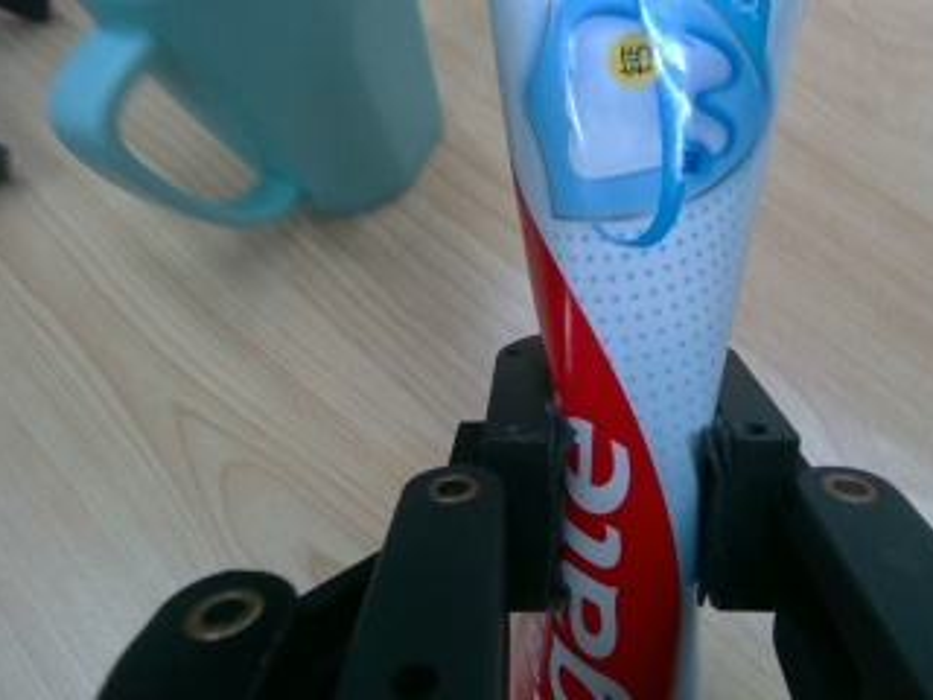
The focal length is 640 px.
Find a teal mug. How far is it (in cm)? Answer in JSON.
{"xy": [295, 77], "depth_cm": 16.1}
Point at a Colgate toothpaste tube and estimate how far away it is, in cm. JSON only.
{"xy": [639, 80], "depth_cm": 6.5}
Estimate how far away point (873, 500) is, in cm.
7.0
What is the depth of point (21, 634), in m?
0.19
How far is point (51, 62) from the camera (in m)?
0.28
